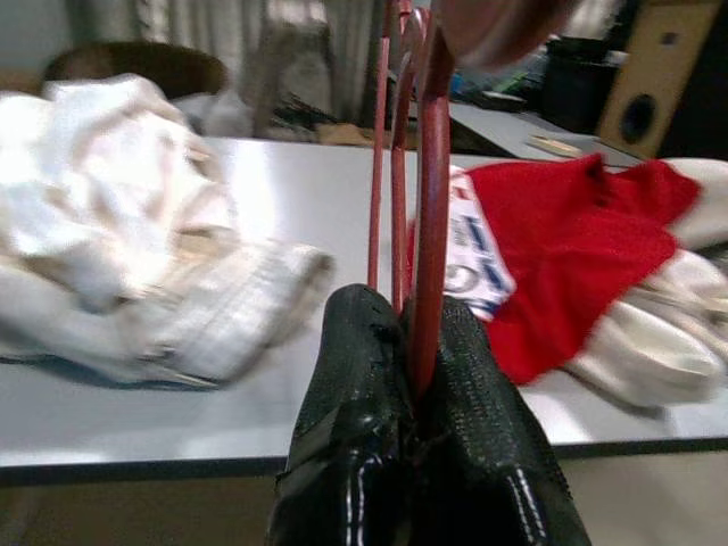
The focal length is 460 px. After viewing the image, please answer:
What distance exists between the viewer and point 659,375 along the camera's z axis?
30.2cm

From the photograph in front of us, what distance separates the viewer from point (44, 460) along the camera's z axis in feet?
0.78

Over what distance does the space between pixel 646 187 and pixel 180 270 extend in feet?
1.89

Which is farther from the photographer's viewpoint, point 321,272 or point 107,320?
point 321,272

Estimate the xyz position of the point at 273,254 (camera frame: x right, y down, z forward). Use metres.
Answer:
(-0.060, -0.011, 0.310)

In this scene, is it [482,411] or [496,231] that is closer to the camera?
[482,411]

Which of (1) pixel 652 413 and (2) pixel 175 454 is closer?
(2) pixel 175 454

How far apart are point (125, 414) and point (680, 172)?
0.66m

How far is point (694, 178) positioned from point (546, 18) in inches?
25.80

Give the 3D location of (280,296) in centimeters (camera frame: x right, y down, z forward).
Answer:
(-5.1, 1.6, 28.8)

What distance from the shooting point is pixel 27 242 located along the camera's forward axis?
0.863 feet

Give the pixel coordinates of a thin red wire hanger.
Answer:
(423, 228)

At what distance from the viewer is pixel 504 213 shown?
43.4 centimetres

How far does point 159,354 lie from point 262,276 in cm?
7.5

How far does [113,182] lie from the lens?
313 millimetres

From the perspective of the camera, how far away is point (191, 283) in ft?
0.90

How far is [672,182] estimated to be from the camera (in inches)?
22.43

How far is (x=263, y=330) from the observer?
10.85 inches
